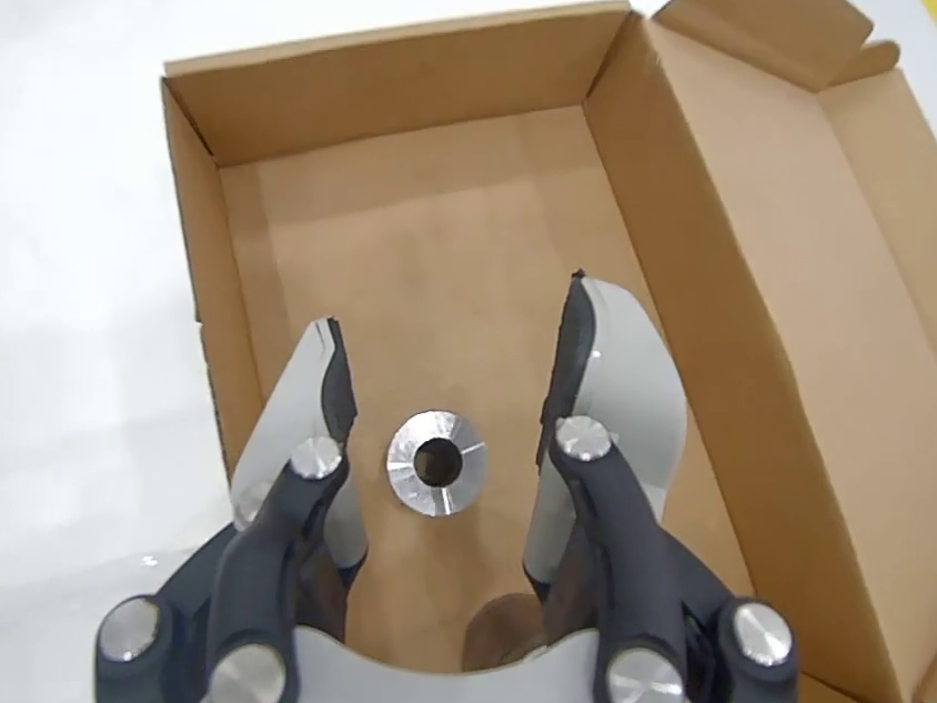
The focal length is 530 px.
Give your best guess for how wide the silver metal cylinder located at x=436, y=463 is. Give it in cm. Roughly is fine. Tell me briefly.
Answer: The real width of the silver metal cylinder located at x=436, y=463 is roughly 4 centimeters.
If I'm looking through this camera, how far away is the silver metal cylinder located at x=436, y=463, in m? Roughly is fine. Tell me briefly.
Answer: Measured from the camera, the silver metal cylinder located at x=436, y=463 is 0.24 meters away.
